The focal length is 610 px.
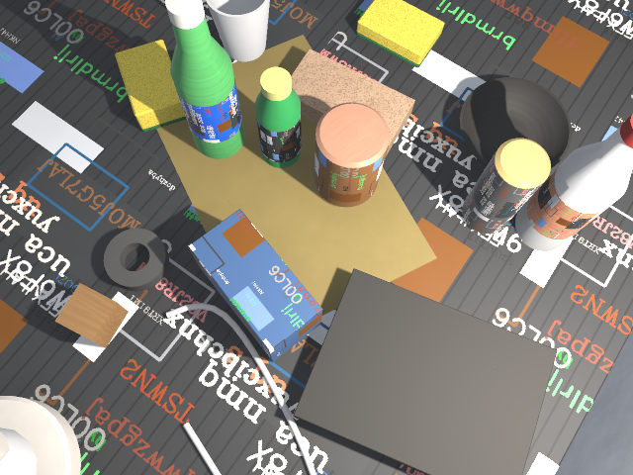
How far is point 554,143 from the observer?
0.709 m

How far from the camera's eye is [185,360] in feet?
2.088

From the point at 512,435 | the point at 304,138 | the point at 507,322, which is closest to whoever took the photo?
the point at 512,435

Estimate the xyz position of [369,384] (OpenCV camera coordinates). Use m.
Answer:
(0.052, 0.146, 0.603)

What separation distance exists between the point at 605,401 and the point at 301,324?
0.624 metres

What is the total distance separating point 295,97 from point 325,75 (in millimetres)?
122

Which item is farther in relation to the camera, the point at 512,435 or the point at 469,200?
the point at 469,200

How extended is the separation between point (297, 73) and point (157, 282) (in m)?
0.290

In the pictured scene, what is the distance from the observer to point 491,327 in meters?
0.625

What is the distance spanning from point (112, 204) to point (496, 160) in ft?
1.380

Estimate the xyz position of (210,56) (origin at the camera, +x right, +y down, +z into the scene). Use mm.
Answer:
(-98, -166, 559)

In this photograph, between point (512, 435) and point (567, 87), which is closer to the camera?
point (512, 435)

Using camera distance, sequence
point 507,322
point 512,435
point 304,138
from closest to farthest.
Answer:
1. point 512,435
2. point 507,322
3. point 304,138

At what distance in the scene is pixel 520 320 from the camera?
2.157ft

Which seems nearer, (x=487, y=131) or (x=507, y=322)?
(x=507, y=322)

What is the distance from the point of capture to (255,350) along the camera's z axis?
0.636m

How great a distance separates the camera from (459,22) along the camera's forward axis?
78.5 cm

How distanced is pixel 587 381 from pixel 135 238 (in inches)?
19.78

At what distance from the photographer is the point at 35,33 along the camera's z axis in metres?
0.767

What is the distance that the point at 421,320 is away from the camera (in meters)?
0.626

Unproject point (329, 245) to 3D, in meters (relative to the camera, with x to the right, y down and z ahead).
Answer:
(0.015, 0.009, 0.681)

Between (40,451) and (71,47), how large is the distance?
48.1 centimetres

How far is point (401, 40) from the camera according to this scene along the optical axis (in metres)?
0.742
